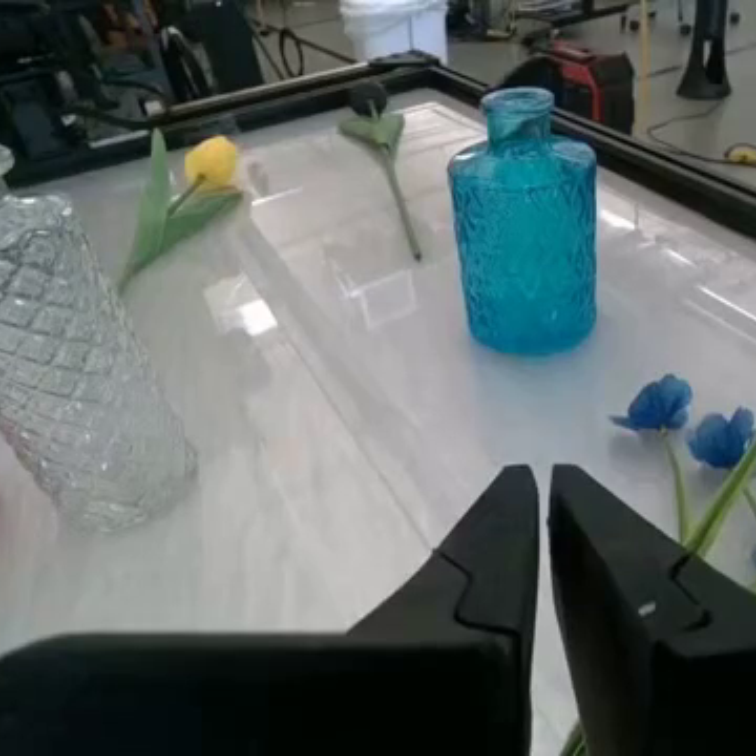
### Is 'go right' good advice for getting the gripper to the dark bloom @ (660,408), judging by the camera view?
Yes.

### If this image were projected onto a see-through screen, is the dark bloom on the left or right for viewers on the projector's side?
Right.

